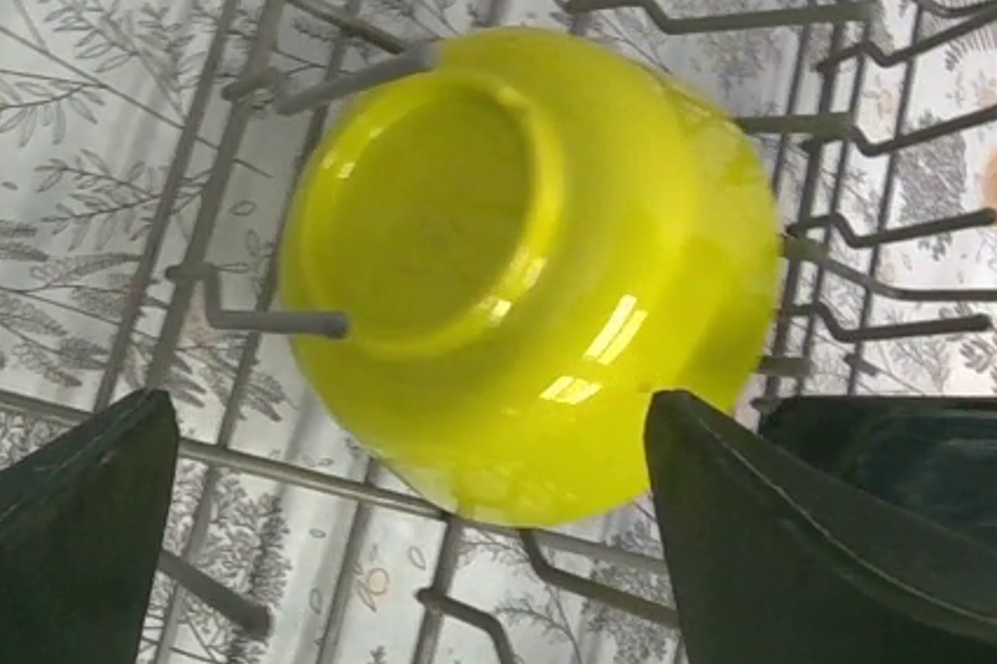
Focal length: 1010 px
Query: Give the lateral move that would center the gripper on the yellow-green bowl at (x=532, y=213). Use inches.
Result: Estimate: 0.8in to the right.
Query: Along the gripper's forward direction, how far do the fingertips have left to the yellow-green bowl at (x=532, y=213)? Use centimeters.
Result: Estimated 4.7cm.
